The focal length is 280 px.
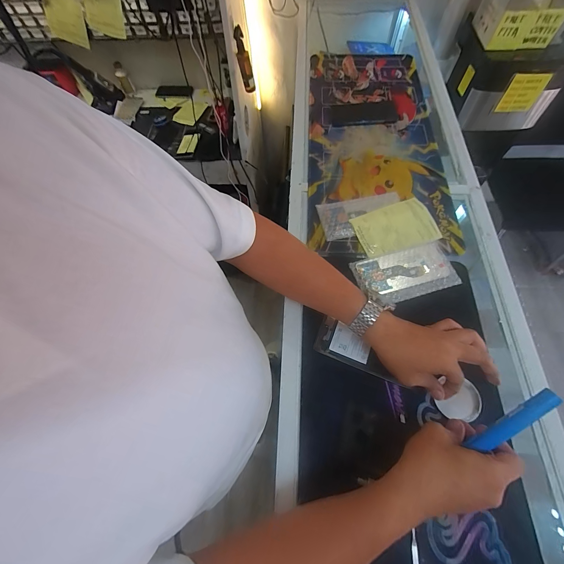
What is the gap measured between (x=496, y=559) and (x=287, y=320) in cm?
39.6

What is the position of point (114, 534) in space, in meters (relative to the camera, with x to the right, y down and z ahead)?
(-0.118, 0.177, 0.195)

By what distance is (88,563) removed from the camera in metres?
0.18

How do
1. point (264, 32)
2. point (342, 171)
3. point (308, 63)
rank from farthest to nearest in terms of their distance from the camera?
point (264, 32) → point (308, 63) → point (342, 171)

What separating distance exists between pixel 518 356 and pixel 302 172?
0.54 metres

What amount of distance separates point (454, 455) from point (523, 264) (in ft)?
6.66

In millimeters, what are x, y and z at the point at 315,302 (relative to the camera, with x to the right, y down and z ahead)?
(48, 29, 401)

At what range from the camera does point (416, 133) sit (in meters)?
0.67

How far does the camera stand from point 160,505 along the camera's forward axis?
0.23m

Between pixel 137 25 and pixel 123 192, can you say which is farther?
pixel 137 25

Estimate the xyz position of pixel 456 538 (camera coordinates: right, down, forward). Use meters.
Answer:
(0.221, 0.325, 0.351)

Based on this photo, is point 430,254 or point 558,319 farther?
point 558,319

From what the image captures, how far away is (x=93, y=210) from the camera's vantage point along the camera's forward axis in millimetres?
207

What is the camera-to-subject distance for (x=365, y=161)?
0.63 meters

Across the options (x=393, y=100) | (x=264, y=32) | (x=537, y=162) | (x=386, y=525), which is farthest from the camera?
(x=537, y=162)

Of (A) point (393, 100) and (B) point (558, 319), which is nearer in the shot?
(A) point (393, 100)

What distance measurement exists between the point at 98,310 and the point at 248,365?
8.72 inches

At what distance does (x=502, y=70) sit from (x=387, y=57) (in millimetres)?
447

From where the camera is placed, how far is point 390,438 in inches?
15.20

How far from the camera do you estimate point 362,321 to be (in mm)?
372

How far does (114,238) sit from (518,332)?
61.2cm

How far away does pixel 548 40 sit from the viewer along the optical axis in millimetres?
883

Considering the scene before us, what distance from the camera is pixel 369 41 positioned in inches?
41.91
